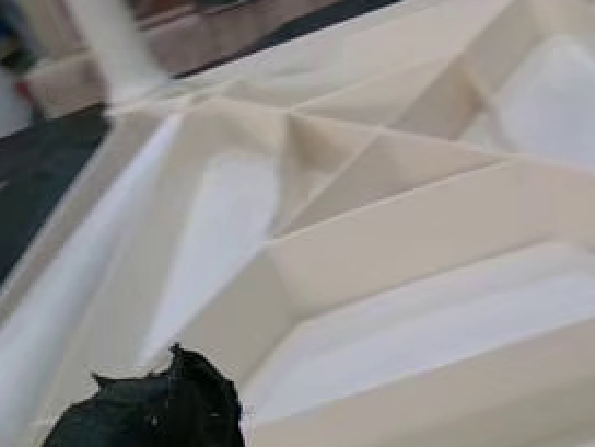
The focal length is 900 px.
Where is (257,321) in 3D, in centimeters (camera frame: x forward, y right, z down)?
(29.8, -1.3, 3.2)

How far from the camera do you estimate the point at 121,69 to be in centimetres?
60.0

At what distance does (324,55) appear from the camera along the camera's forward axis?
582mm

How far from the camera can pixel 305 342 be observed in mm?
293

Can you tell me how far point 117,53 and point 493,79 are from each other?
0.866 feet

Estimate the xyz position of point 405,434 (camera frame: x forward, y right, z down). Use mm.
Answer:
(200, 25, 48)

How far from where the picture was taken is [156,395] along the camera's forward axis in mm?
90

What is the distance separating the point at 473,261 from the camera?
301 mm

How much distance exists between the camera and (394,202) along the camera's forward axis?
0.986ft

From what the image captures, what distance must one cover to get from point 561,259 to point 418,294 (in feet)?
0.16

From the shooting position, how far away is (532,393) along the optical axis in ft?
0.63

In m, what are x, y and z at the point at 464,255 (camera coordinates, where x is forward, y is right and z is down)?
(0.301, 0.057, 0.011)

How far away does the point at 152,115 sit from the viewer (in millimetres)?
582

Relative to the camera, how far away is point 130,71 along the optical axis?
23.62 inches
